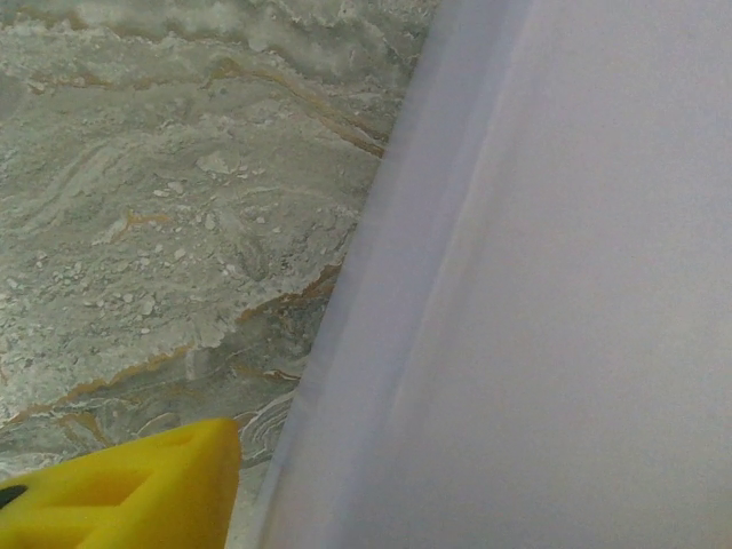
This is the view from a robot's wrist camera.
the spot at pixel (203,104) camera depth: 0.161 m.
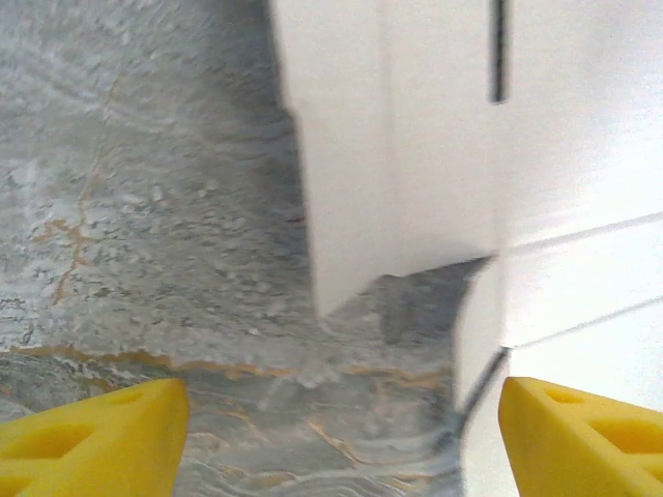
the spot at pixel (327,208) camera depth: 0.123 m.
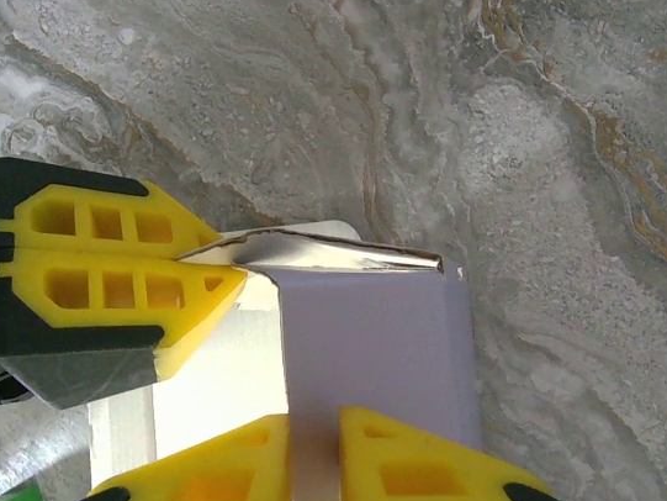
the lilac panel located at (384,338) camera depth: 0.103 m.
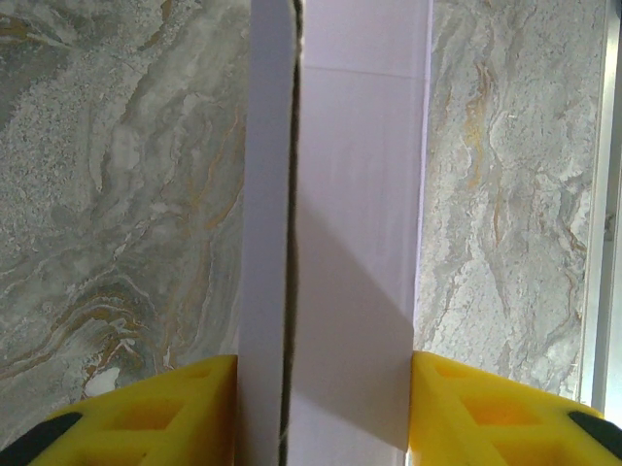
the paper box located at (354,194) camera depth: 0.078 m.
